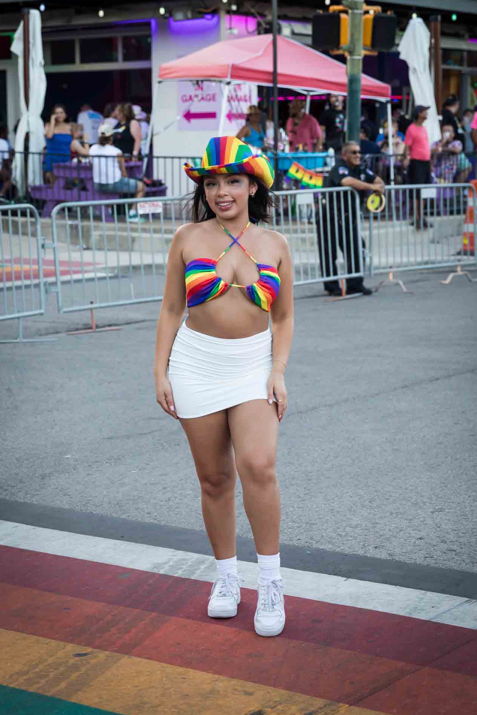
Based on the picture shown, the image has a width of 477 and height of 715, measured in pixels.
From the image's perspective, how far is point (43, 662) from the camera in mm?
3738

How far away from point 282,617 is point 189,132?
1859cm

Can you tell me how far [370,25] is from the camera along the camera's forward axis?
14.3m

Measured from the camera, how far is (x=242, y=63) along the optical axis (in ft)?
57.7

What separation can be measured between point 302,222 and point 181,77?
5.47 m

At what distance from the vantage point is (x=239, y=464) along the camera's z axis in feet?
13.0

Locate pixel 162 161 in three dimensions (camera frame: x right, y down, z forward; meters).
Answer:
(-1.56, -4.00, 21.83)

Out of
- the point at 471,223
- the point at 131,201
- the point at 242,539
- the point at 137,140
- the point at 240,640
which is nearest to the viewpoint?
the point at 240,640

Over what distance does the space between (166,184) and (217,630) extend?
17250 mm

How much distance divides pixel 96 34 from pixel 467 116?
9.05m

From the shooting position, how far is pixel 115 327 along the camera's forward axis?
11.3m

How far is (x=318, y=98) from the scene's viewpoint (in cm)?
2510

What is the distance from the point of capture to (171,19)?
2174cm

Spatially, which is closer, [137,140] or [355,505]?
[355,505]

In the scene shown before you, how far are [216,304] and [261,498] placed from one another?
740 millimetres

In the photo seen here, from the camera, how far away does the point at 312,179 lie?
17.4m

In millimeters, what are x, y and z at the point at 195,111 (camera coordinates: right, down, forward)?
(-869, -4955, 21523)

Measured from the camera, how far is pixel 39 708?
11.2 feet

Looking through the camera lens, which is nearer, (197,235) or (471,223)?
(197,235)

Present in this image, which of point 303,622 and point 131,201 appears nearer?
point 303,622

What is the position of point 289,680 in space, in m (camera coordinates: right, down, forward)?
(0.17, 1.08, 3.57)

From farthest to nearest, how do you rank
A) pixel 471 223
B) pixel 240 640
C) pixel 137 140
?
1. pixel 137 140
2. pixel 471 223
3. pixel 240 640

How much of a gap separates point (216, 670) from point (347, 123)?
11.4 metres
